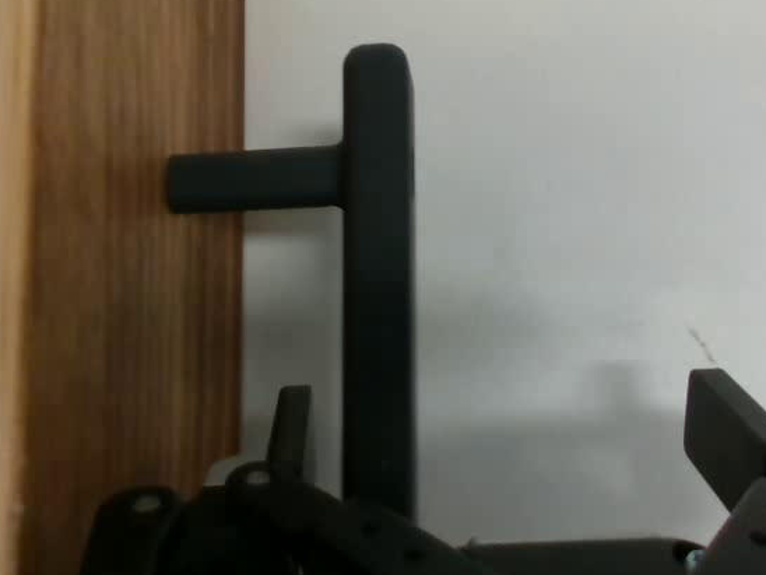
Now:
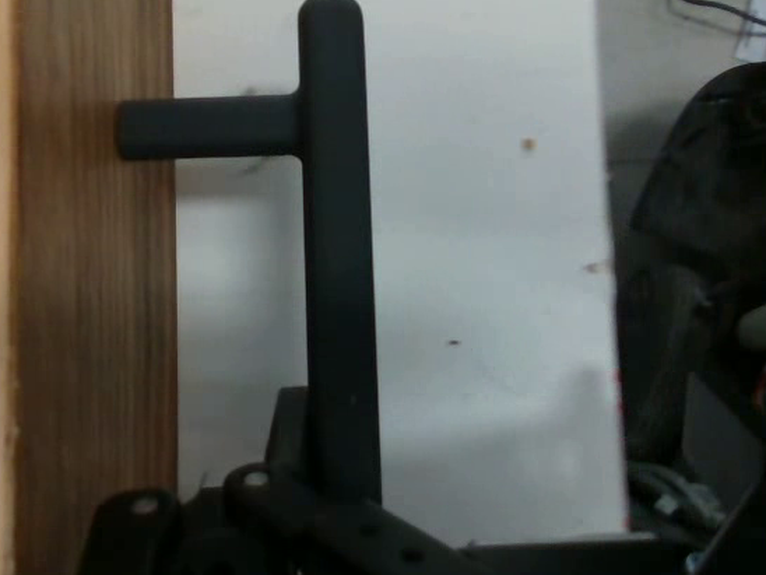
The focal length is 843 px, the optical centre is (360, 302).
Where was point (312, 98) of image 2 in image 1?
moved
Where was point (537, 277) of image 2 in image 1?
out of view
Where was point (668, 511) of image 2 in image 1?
out of view
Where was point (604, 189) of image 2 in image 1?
out of view
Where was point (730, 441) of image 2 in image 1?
moved
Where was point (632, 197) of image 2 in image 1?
out of view
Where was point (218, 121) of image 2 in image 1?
moved
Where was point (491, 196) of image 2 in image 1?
out of view
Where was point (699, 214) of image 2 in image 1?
out of view
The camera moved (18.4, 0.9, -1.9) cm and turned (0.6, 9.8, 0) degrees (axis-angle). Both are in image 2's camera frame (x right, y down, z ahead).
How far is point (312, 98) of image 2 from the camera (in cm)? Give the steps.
In image 1: it moved, so can't triangulate
Depth ≈ 17.1 cm
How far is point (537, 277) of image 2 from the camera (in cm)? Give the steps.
In image 1: out of view, so can't triangulate
Depth ≈ 24.0 cm
